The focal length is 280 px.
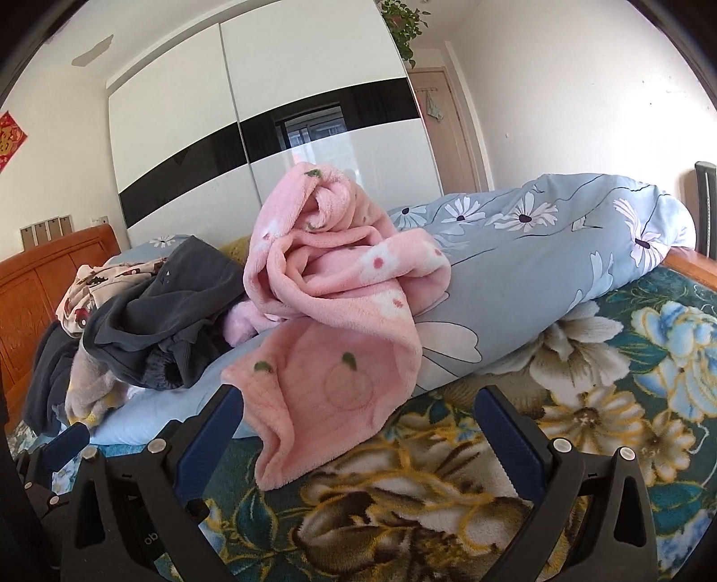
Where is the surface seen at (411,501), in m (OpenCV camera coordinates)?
(0.042, 0.153, 0.173)

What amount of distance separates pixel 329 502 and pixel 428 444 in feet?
0.329

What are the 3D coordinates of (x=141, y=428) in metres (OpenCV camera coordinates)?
(-0.261, 0.148, 0.232)

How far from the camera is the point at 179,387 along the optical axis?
0.265 m

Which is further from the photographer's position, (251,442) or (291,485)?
(251,442)

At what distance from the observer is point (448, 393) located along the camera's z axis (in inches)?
10.30

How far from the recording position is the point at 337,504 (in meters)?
0.180

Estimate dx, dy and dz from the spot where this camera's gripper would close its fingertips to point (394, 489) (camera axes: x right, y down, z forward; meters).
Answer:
(0.029, 0.112, 0.056)

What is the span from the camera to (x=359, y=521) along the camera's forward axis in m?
0.164

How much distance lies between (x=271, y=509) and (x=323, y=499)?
0.048 m

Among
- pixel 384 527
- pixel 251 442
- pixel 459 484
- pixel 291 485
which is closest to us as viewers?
pixel 384 527

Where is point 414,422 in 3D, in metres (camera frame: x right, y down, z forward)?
(0.054, 0.110, 0.241)

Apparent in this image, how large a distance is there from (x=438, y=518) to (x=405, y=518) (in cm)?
2.5

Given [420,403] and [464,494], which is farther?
[420,403]

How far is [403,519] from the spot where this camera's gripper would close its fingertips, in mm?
132

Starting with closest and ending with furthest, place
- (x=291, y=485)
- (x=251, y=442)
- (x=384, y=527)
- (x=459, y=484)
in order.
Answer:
1. (x=384, y=527)
2. (x=459, y=484)
3. (x=291, y=485)
4. (x=251, y=442)

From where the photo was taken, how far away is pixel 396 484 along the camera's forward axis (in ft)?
0.622

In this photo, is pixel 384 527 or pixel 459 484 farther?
pixel 459 484

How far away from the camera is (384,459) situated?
0.213 metres

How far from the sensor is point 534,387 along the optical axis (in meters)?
0.238

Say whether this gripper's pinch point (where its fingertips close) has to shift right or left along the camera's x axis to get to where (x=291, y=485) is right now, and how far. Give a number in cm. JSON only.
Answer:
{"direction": "left", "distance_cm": 5.9}

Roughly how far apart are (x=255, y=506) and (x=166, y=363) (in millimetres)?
194

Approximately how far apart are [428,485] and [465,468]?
0.112 ft

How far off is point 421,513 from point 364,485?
0.054 metres

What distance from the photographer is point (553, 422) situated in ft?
0.640

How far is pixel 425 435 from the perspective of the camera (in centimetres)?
22.6
